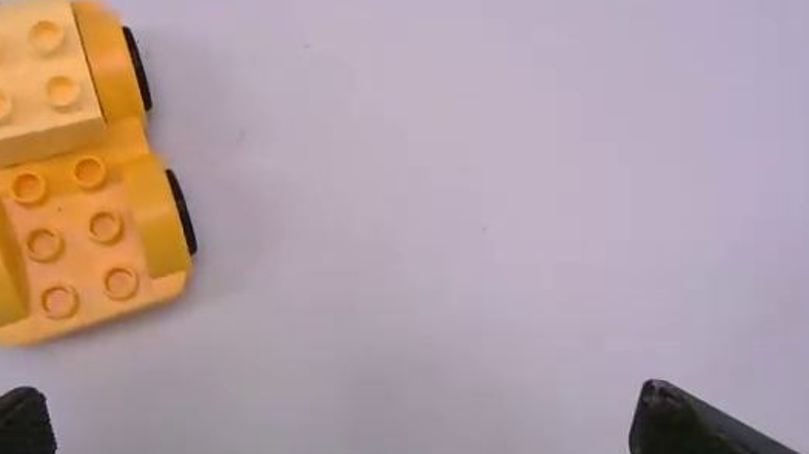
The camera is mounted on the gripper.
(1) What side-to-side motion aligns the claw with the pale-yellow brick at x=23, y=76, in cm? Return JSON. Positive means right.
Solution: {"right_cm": -8.0}
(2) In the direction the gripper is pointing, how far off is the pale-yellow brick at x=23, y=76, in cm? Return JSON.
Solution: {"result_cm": 7.9}
